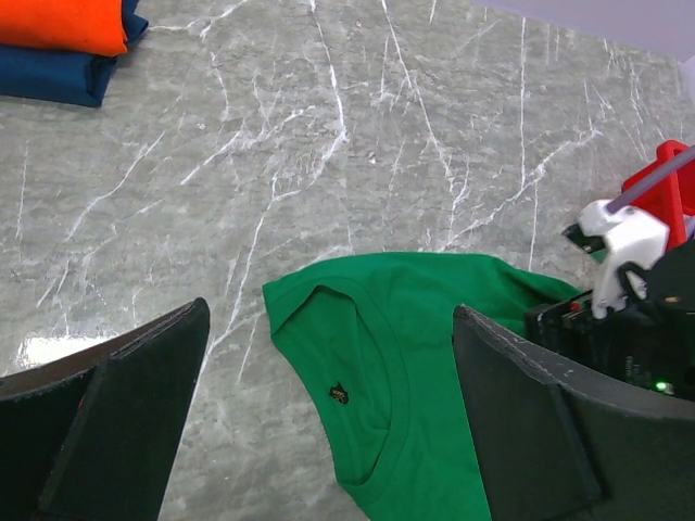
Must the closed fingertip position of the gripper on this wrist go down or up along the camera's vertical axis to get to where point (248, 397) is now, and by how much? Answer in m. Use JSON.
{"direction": "down", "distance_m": 0.091}

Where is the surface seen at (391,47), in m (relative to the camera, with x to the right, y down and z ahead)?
(0.057, -0.270, 0.527)

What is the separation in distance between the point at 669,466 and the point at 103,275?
0.37 m

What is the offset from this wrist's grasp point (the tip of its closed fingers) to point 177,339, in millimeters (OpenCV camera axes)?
(-43, 4, -26)

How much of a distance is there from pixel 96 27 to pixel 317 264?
275 millimetres

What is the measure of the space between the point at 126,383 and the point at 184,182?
0.32 metres

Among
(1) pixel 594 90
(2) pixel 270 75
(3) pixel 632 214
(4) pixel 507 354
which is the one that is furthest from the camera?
(1) pixel 594 90

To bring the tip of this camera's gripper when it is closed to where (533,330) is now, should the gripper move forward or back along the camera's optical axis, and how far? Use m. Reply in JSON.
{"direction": "forward", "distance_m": 0.155}

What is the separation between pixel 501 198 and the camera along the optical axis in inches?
19.68

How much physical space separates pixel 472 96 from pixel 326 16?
20.7 cm

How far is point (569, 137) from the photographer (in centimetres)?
57.7

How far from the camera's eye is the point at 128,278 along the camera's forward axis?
0.34m

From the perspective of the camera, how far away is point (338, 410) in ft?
1.17

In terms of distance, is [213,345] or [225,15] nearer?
[213,345]

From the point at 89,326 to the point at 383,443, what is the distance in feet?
0.82

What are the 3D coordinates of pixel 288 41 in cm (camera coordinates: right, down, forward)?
(-6.5, -25.1, 47.8)

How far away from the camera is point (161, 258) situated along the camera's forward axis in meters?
0.36

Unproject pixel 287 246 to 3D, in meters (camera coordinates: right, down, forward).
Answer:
(-0.055, -0.015, 0.397)

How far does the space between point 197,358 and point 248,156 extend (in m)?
0.31

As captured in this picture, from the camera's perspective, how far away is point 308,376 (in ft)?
1.18

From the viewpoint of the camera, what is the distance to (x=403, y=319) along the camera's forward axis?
38.1cm

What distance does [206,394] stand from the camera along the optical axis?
33.5 centimetres

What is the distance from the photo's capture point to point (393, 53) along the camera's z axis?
1.721 ft

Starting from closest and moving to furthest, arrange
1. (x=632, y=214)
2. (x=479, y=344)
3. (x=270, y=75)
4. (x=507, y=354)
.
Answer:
(x=507, y=354) < (x=479, y=344) < (x=632, y=214) < (x=270, y=75)

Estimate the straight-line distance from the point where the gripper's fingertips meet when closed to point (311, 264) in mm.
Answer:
251

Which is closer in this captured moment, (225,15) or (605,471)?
(605,471)

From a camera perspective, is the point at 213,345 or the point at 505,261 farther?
the point at 505,261
